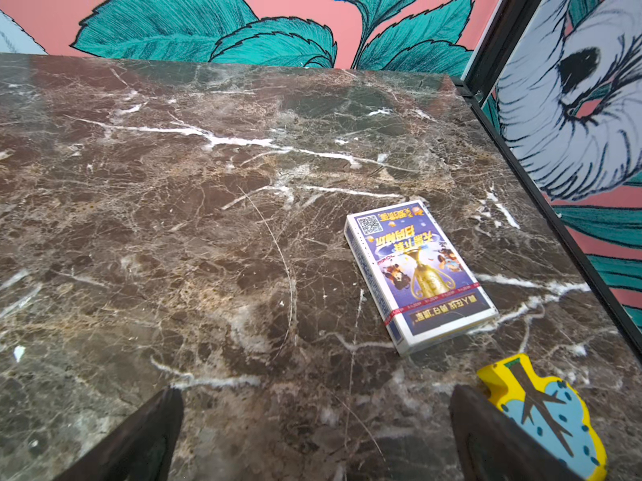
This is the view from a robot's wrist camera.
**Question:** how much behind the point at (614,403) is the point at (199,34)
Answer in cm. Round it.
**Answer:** 19 cm

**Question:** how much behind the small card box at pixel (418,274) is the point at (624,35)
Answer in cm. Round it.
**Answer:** 9 cm

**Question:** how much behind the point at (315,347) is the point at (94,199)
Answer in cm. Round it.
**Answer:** 4 cm

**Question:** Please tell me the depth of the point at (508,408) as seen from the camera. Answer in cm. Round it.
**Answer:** 14 cm

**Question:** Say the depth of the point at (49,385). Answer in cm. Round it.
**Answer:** 13 cm

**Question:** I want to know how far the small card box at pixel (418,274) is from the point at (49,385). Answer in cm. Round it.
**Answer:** 21 cm

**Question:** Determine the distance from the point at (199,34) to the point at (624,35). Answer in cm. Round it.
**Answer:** 44 cm

